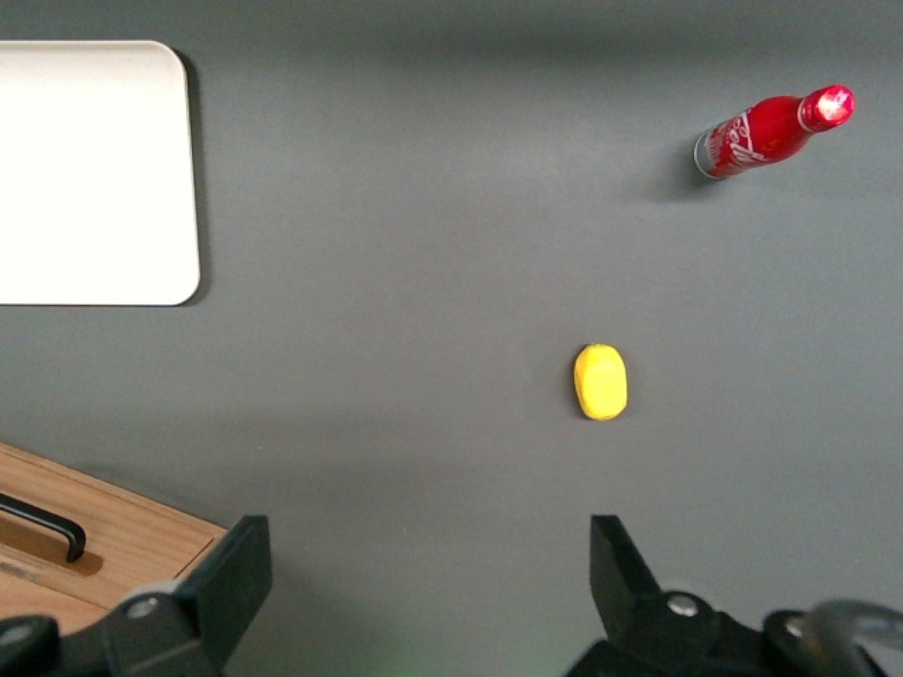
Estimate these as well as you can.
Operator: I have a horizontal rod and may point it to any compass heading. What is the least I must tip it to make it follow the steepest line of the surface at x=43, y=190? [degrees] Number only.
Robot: 1
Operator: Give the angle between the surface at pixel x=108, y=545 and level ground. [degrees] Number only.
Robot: 85
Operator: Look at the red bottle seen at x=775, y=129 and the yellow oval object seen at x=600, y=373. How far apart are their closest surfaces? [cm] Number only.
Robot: 19.0
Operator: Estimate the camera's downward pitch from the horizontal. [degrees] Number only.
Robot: 81
